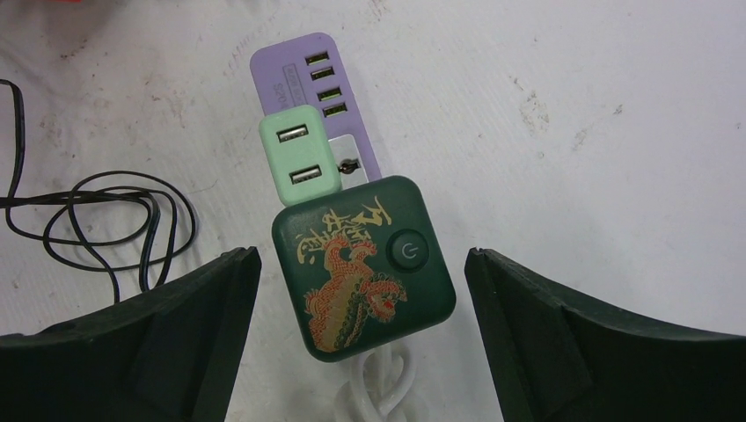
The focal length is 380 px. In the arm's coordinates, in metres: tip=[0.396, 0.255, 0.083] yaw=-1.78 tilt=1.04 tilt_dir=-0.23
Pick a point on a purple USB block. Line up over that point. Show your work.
Purple USB block: pixel (299, 75)
Going straight down, the gripper lands at: (362, 257)
Offset right in the picture ≈ -0.034 m
Offset up in the picture ≈ 0.099 m
Picture right, in the arm's axes = (cos(yaw), sin(yaw)) = (cos(-1.78), sin(-1.78)) = (-0.208, -0.978)
Picture up, in the arm's axes = (-sin(yaw), cos(yaw)) = (0.978, -0.208)
Move = offset right * picture right + offset up * picture up = -0.034 * (-0.208, -0.978) + 0.099 * (0.978, -0.208) = (0.104, 0.013) m
Goal = tip + move = (0.396, 0.255) + (0.104, 0.013) = (0.500, 0.268) m
Distance to move = sqrt(0.104^2 + 0.013^2) = 0.105 m
Lined up already (within 0.02 m)? 0.105 >= 0.02, so no
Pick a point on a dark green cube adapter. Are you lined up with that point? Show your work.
Dark green cube adapter: pixel (371, 290)
Going straight down, the gripper lands at: (362, 257)
Offset right in the picture ≈ 0.002 m
Offset up in the picture ≈ -0.012 m
Picture right, in the arm's axes = (cos(yaw), sin(yaw)) = (cos(-1.78), sin(-1.78)) = (-0.208, -0.978)
Picture up, in the arm's axes = (-sin(yaw), cos(yaw)) = (0.978, -0.208)
Move = offset right * picture right + offset up * picture up = 0.002 * (-0.208, -0.978) + (-0.012) * (0.978, -0.208) = (-0.012, 0.001) m
Goal = tip + move = (0.396, 0.255) + (-0.012, 0.001) = (0.384, 0.256) m
Distance to move = sqrt((-0.012)^2 + 0.001^2) = 0.012 m
Lined up (within 0.02 m)? 0.012 < 0.02, so yes
